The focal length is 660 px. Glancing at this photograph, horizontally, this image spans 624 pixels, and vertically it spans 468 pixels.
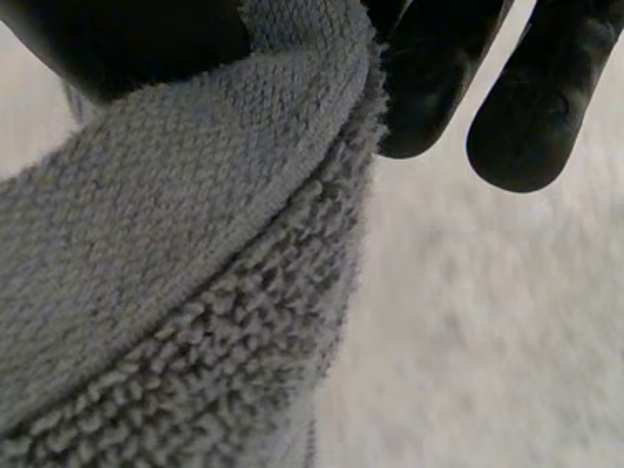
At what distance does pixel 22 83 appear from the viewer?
0.785 meters

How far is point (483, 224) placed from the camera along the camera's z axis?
0.606 metres

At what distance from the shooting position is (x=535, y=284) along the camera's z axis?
1.903 ft

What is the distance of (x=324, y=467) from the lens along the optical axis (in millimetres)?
577

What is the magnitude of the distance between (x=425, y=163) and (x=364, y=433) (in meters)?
0.258

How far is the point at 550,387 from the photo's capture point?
55.3cm

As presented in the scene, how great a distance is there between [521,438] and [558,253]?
6.41 inches

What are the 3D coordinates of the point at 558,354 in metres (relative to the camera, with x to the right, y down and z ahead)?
(0.209, 0.102, 0.559)

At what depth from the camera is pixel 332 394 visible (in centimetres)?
59.2

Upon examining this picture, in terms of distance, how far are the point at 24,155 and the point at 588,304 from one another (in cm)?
62.1

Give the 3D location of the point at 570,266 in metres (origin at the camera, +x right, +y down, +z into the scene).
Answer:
(0.227, 0.028, 0.577)

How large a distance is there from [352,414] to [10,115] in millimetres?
533

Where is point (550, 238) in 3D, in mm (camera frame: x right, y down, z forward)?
(214, 3, 589)

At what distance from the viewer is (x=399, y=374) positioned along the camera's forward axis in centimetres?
58.5

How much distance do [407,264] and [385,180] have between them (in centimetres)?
8.8

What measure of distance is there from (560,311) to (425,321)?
116mm

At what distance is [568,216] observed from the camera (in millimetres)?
590

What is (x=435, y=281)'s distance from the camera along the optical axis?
0.601 metres
